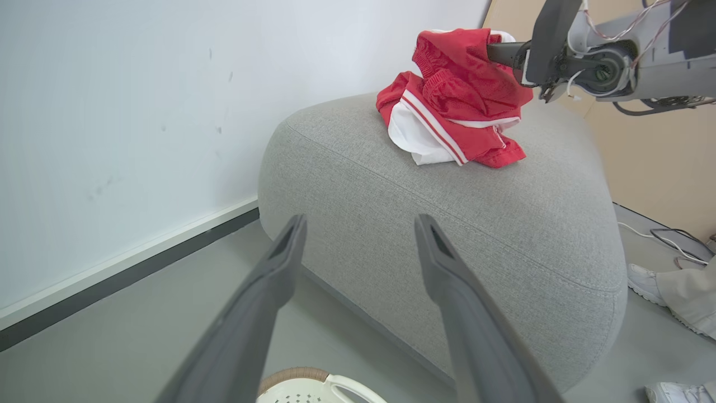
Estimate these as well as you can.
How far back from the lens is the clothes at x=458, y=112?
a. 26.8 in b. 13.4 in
b. 13.4 in
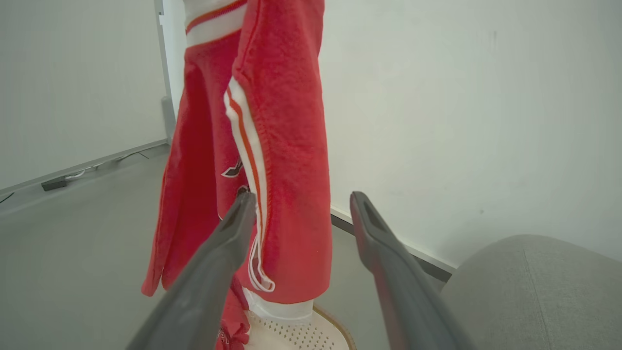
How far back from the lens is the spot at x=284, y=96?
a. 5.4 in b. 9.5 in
a. 5.4 in
